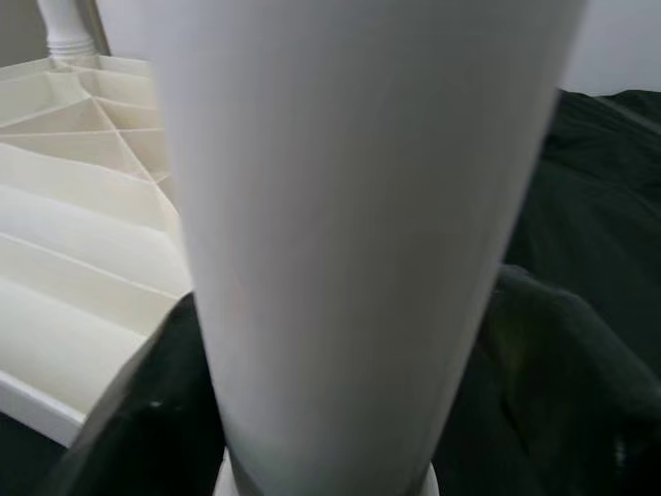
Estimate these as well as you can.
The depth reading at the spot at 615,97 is 48.1cm.
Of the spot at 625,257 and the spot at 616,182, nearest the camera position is the spot at 625,257.
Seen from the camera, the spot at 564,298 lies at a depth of 7.0cm.
